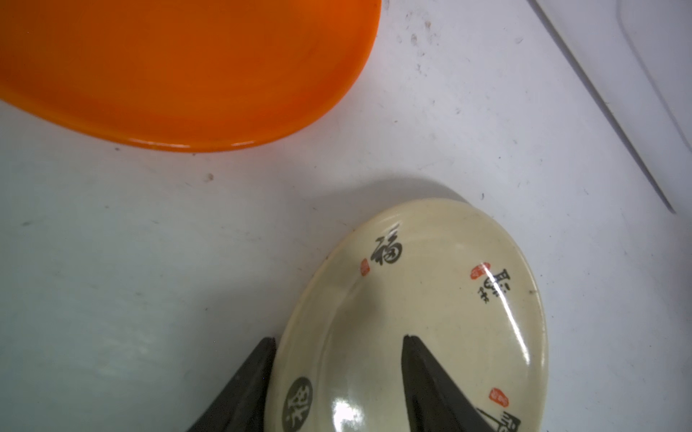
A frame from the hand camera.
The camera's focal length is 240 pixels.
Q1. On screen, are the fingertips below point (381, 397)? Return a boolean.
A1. false

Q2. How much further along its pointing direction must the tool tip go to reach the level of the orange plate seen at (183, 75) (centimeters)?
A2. 2.6 centimetres

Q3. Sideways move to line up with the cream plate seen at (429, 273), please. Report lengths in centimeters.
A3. 4.2 centimetres right

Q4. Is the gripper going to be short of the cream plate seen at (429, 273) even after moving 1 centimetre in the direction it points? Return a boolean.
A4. true

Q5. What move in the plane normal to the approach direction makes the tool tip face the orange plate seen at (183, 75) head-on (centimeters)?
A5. 5.1 centimetres left, 9.0 centimetres up

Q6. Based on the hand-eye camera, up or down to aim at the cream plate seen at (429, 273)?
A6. up

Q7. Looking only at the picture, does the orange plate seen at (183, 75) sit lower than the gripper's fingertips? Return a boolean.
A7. false

